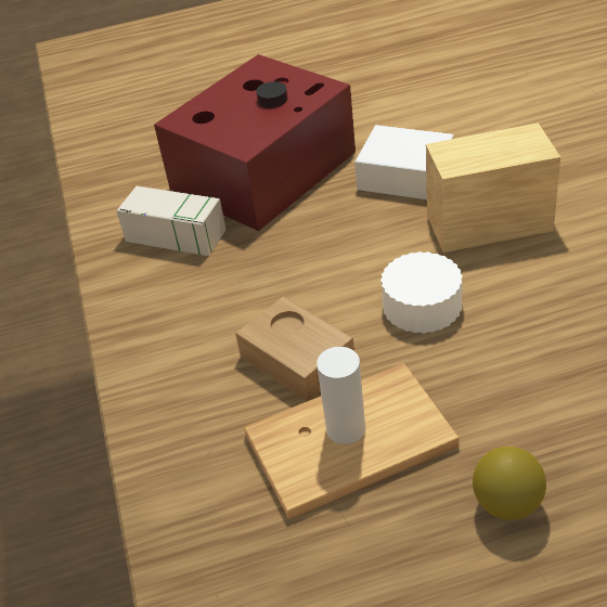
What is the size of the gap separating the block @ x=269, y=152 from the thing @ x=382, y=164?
0.8 inches
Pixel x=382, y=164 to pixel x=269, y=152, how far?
3.8 inches
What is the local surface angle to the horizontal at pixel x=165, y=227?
90 degrees
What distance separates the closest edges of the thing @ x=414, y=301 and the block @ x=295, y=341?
1.8 inches
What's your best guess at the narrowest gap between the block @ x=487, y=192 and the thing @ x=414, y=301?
1.3 inches
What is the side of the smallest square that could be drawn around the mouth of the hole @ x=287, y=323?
1.0 inches
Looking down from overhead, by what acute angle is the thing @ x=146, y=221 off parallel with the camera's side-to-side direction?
21 degrees
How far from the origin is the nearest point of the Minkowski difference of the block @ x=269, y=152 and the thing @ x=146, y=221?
0.6 inches
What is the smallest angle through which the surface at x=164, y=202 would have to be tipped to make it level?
0 degrees
